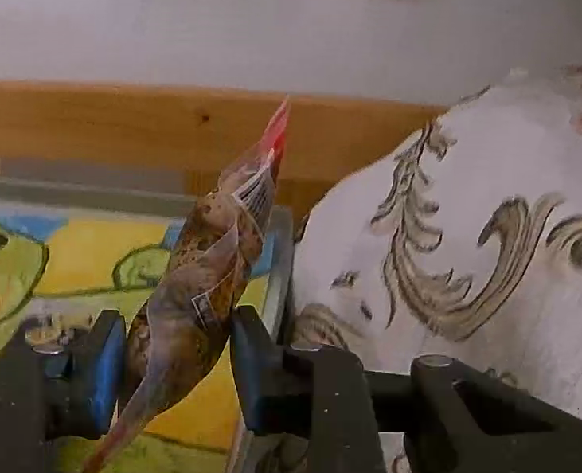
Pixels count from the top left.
<question>camera to the spot at pixel x=357, y=104 longer than camera to the spot at pixel x=282, y=265? Answer in JSON.</question>
<answer>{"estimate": true}</answer>
<question>Check if the spot at pixel x=398, y=333 is closer to camera than the spot at pixel x=4, y=188. Answer in JSON.</question>
<answer>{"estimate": true}</answer>
<question>How far would I have to move to get from the spot at pixel x=475, y=230 to the spot at pixel x=357, y=104 in a straight line in inches? Answer in JSON.</question>
<answer>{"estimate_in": 6.9}</answer>
<question>Is it the spot at pixel x=185, y=179 or the spot at pixel x=475, y=230 that's farther from the camera? Answer in JSON.</question>
<answer>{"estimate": "spot at pixel x=185, y=179"}</answer>
<question>Checking: how far is the spot at pixel x=26, y=33 from my camera right now in inches? Answer in JSON.</question>
<answer>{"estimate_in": 16.5}</answer>
<question>What is the distance between the spot at pixel x=282, y=265 and the spot at pixel x=26, y=33, measured point to point in inches? Answer in JSON.</question>
<answer>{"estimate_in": 11.5}</answer>
<question>What's the distance between the spot at pixel x=398, y=333 and the spot at pixel x=185, y=179 in inches? Answer in JSON.</question>
<answer>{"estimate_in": 8.3}</answer>
